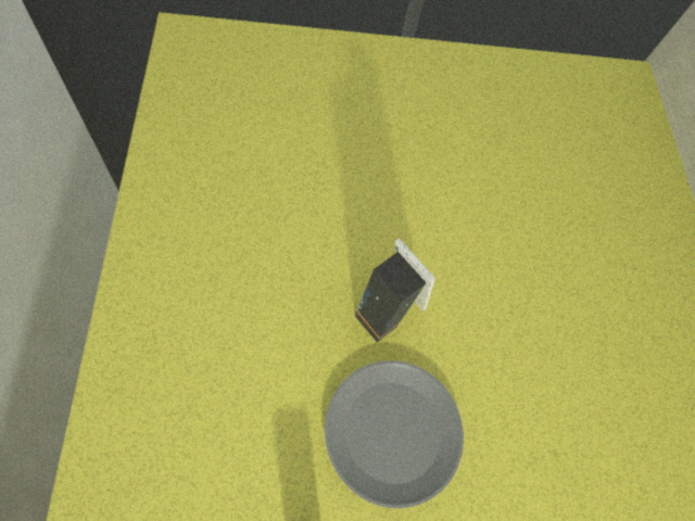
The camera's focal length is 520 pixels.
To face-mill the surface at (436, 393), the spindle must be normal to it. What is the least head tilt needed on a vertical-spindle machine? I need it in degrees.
approx. 26 deg
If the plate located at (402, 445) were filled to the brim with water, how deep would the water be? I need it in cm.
approx. 1.1 centimeters
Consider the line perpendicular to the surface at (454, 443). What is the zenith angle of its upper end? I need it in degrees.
approx. 27 deg
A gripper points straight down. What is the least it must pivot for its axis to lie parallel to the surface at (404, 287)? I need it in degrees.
approx. 90 deg
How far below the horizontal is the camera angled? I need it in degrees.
approx. 64 deg
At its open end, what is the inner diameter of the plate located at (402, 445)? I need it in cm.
approx. 16.3 centimeters
